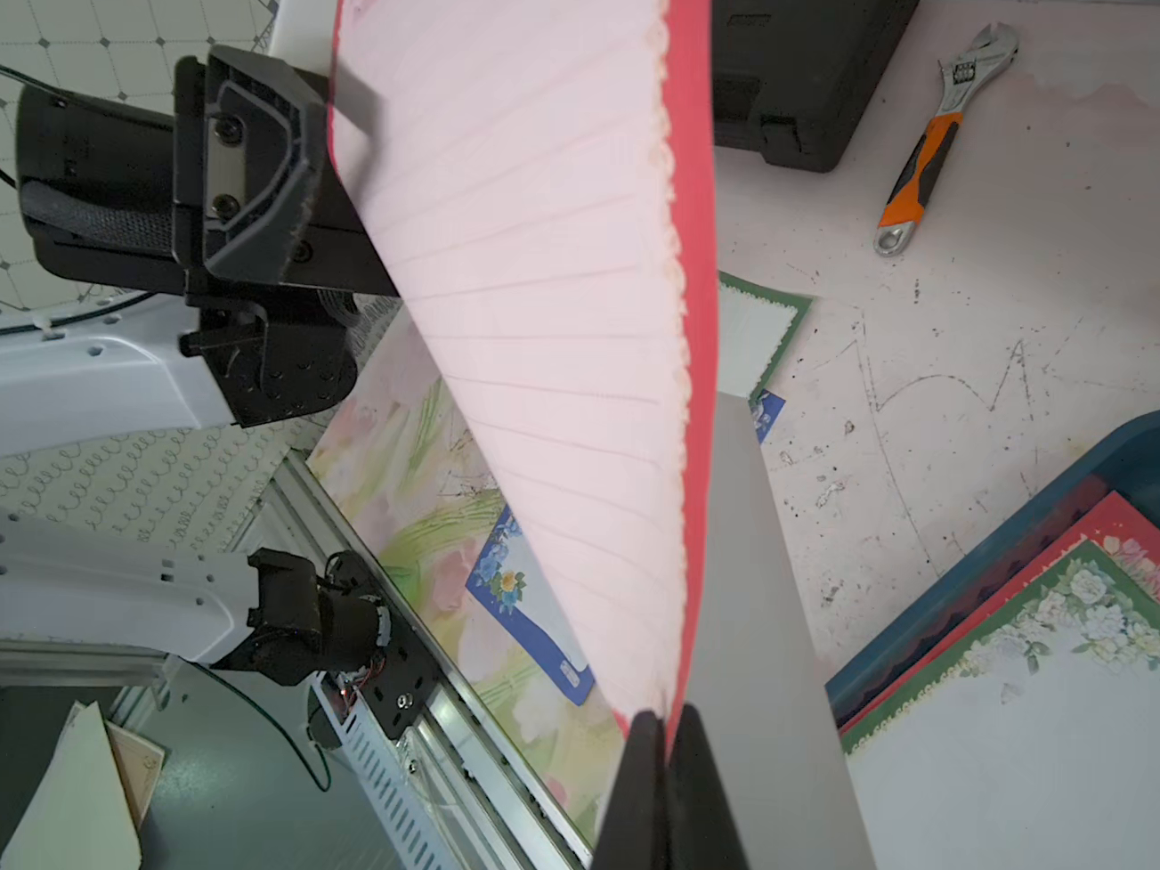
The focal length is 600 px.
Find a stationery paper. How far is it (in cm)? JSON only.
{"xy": [524, 4], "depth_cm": 8.4}
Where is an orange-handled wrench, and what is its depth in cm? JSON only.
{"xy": [976, 67], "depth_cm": 47.5}
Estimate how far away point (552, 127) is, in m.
0.082
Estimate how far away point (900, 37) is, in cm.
51.9
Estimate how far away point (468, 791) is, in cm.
48.7
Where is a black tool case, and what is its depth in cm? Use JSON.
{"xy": [815, 4], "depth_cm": 50.7}
